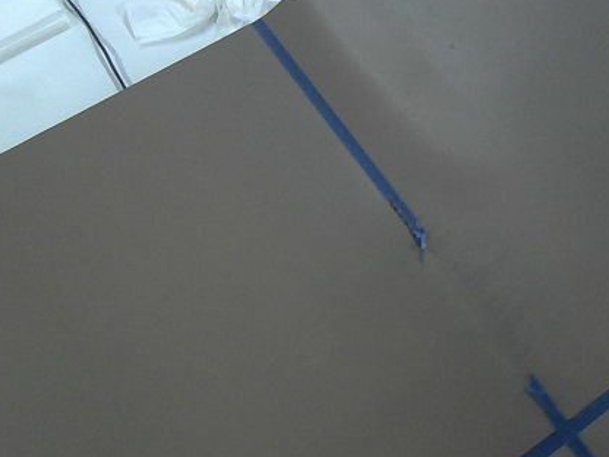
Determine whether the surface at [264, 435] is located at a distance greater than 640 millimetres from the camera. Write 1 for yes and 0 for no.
0
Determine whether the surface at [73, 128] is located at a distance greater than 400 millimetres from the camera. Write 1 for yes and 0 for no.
1
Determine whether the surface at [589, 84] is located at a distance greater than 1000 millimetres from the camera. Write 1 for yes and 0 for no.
0
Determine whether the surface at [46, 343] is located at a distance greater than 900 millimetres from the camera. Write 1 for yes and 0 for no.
0
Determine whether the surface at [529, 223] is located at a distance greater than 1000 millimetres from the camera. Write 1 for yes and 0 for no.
0
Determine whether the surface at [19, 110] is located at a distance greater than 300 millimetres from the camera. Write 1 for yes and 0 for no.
1
